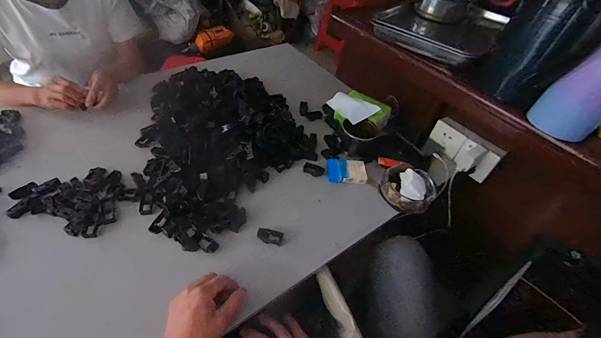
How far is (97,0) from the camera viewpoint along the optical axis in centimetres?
79.2

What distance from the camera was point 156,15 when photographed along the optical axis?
155.1 cm

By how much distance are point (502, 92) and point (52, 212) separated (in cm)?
93.8

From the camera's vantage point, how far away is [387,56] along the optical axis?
79.7 cm

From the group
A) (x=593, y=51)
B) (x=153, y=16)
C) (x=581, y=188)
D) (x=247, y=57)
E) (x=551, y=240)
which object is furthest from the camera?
(x=153, y=16)

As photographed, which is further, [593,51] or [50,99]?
[50,99]

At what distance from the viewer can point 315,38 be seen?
224.5cm

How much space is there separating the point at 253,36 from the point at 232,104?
4.927 feet

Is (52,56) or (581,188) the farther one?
(52,56)

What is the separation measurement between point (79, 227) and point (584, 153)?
0.921 meters

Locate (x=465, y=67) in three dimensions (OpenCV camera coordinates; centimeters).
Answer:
(36.2, -22.5, 67.1)

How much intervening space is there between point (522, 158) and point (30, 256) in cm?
99.0

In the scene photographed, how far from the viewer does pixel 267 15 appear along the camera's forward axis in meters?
1.989

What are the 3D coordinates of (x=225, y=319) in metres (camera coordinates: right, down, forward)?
(-0.112, 0.223, 0.440)

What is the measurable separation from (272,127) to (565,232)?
2.300 feet

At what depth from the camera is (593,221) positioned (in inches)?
25.29

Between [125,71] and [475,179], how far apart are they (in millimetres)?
1027

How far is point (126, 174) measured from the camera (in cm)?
61.8

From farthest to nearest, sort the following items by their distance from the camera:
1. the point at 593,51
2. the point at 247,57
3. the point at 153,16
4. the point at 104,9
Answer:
the point at 153,16
the point at 247,57
the point at 104,9
the point at 593,51

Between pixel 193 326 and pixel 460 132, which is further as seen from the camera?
pixel 460 132

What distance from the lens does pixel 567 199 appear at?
66.0 cm

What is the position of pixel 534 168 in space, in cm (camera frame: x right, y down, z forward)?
(50.9, -0.2, 68.0)

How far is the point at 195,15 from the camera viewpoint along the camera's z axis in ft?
5.555
